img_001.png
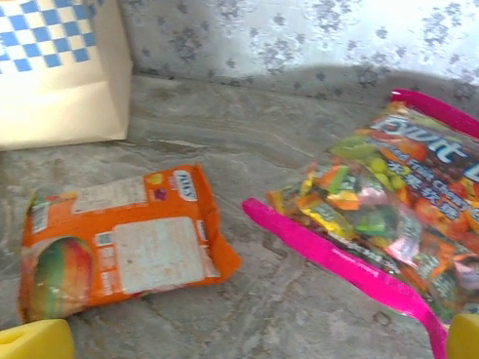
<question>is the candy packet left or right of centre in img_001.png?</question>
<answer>Left.</answer>
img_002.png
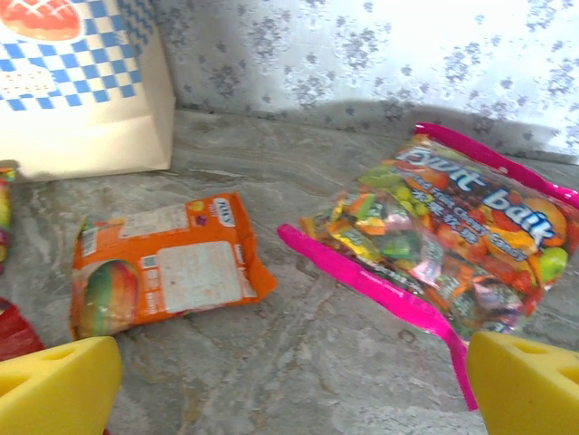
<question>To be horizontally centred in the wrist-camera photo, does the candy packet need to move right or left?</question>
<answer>Right.</answer>
